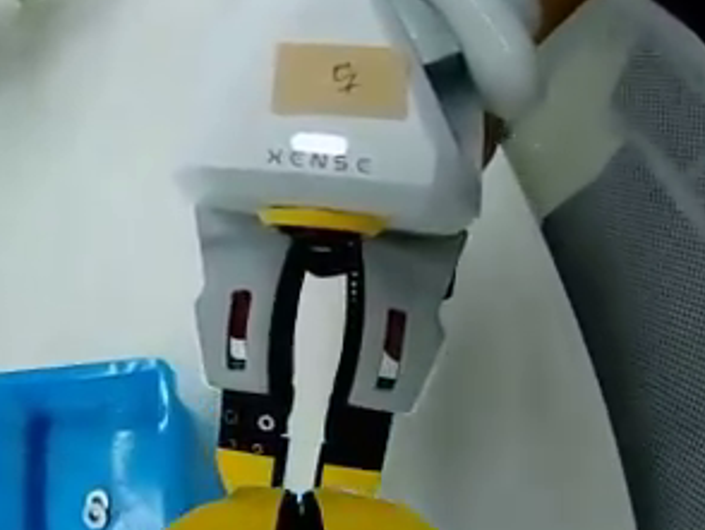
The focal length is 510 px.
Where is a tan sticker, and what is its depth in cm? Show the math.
Location: (320, 77)
Endpoints: (275, 78), (407, 83)
Span in pixels = sqrt((407 - 275)^2 + (83 - 78)^2) = 132 px
True span ≈ 2.5 cm
Depth = focal length * true span / span in pixels = 510 * 2.5 / 132 = 9.7 cm
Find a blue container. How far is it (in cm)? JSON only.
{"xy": [85, 456], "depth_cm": 26.3}
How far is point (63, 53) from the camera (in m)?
0.52
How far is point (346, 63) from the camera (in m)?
0.09
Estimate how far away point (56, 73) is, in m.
0.49
